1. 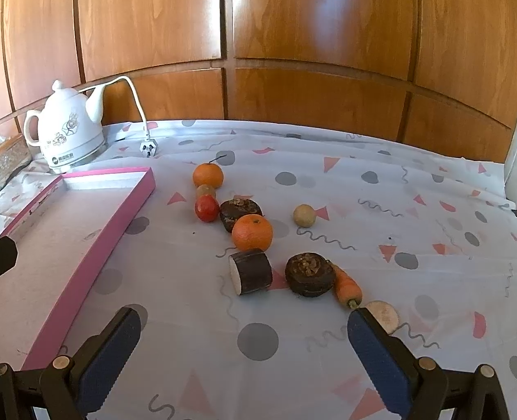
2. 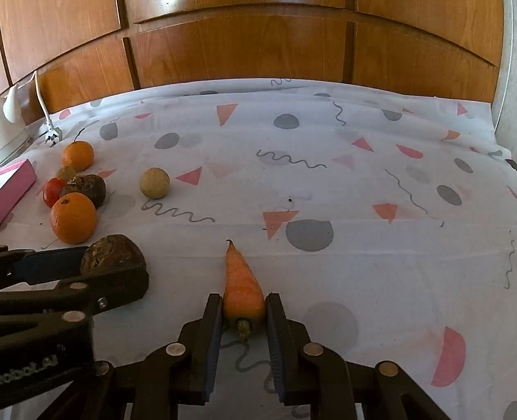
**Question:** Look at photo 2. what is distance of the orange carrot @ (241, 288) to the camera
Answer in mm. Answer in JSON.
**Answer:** {"value_mm": 112}

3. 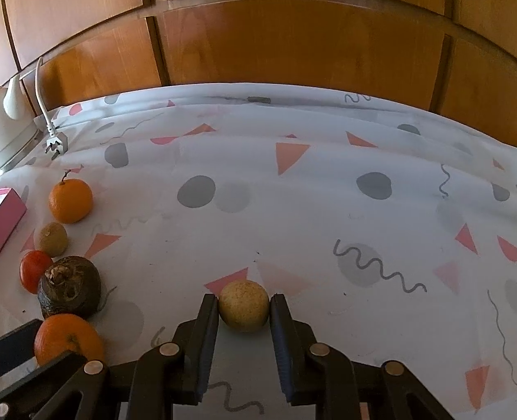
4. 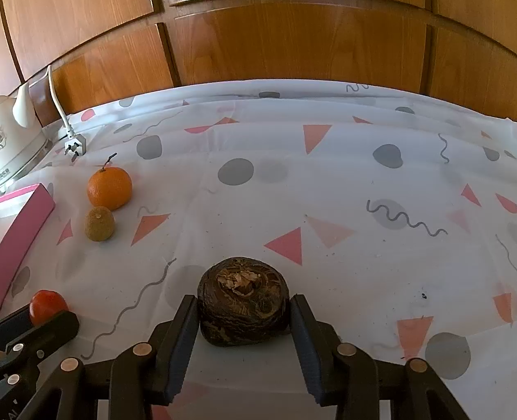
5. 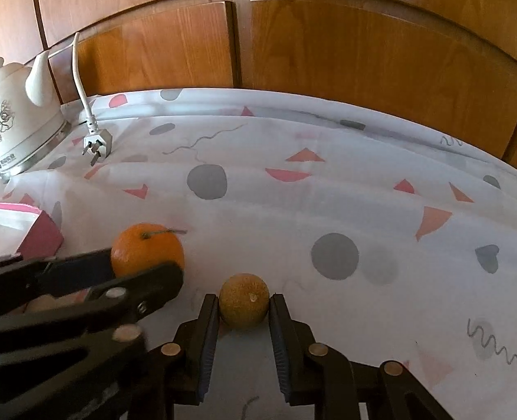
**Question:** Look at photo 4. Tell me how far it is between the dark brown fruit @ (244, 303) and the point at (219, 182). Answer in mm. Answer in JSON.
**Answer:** {"value_mm": 120}

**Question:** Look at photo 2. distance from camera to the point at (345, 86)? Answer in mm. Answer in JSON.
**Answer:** {"value_mm": 375}

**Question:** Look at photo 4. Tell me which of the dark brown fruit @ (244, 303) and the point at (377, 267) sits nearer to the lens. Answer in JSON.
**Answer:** {"value": "dark brown fruit @ (244, 303)"}

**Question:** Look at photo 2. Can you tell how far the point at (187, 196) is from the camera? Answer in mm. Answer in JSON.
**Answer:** {"value_mm": 192}

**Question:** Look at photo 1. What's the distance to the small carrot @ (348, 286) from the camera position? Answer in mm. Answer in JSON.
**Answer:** {"value_mm": 191}

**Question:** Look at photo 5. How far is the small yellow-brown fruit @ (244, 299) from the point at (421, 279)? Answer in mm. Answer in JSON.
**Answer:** {"value_mm": 114}

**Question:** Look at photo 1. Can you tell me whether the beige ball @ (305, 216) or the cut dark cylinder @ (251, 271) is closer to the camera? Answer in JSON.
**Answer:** {"value": "cut dark cylinder"}

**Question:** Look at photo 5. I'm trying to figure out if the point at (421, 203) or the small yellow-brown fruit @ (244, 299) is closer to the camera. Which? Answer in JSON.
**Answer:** {"value": "small yellow-brown fruit @ (244, 299)"}

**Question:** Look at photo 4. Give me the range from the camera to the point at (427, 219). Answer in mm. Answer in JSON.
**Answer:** {"value_mm": 157}

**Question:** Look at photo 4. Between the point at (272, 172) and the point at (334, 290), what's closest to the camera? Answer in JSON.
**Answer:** {"value": "point at (334, 290)"}

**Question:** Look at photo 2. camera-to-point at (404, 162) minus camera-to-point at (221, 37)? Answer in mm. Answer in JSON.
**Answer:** {"value_mm": -118}

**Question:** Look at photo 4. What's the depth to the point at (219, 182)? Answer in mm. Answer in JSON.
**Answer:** {"value_mm": 202}

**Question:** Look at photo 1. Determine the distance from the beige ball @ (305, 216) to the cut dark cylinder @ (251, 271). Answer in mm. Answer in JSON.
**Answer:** {"value_mm": 111}

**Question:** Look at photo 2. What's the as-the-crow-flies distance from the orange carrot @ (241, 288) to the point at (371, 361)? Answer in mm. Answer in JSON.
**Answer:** {"value_mm": 72}

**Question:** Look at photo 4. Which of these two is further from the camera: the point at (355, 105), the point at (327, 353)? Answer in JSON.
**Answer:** {"value": "point at (355, 105)"}

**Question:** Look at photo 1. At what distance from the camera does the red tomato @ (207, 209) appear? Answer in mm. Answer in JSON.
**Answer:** {"value_mm": 267}

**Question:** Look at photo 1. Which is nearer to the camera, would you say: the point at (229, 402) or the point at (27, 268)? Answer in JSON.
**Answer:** {"value": "point at (229, 402)"}

